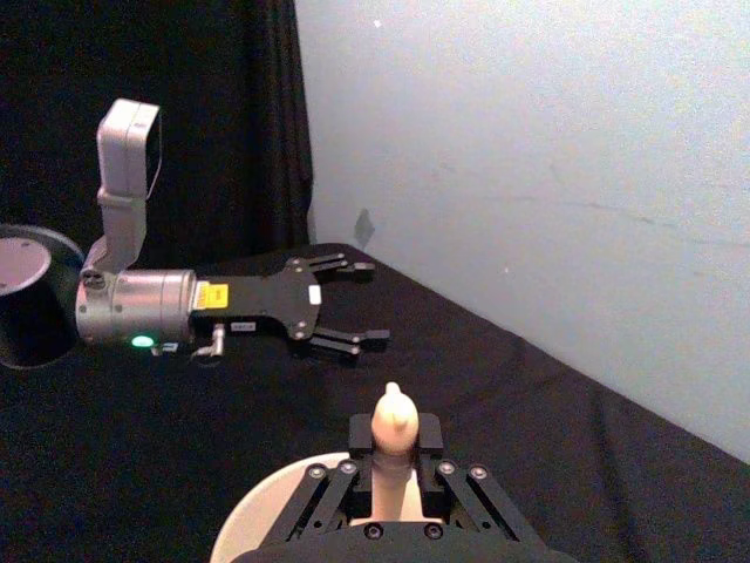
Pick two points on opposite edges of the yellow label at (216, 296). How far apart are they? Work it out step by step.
Physical span ≈ 2.2 cm
Opposite edges: (197, 296), (227, 296)
Apparent span = 227 - 197 = 30 px
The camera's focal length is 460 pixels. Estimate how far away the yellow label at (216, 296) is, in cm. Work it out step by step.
Depth = focal length * physical span / apparent span = 460 * 2.2 / 30 = 33.7 cm
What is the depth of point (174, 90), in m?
0.830
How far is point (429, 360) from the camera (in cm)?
51.8
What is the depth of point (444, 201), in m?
0.634
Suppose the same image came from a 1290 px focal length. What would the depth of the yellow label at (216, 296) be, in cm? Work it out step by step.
Depth = focal length * physical span / apparent span = 1290 * 2.2 / 30 = 94.6 cm
